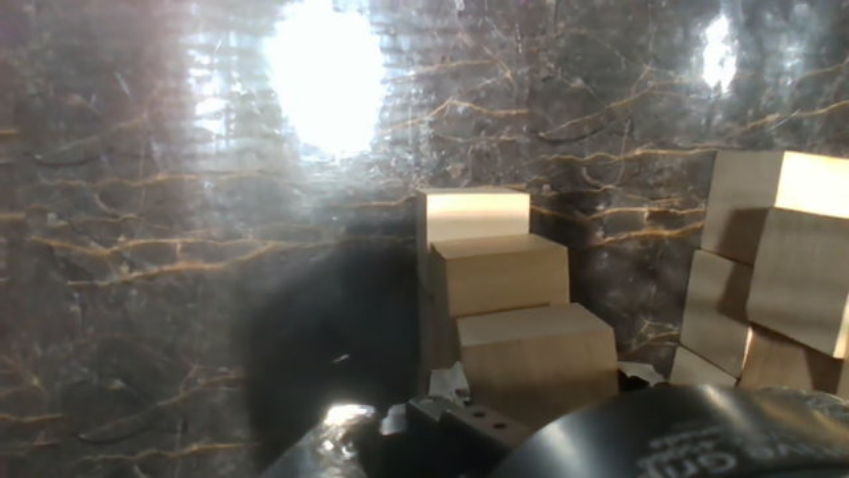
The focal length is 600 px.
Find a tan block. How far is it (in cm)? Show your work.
Pixel: (800, 278)
Endpoints: (794, 339), (814, 216)
Size in the image = √((814 − 794)² + (339 − 216)²) = 125 px
Physical size ≈ 5.5 cm
Depth = focal length × physical size / size in the image = 600 × 5.5 / 125 = 26.4 cm
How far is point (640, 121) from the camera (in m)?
0.340
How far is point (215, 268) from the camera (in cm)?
31.8
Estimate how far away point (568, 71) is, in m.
0.329
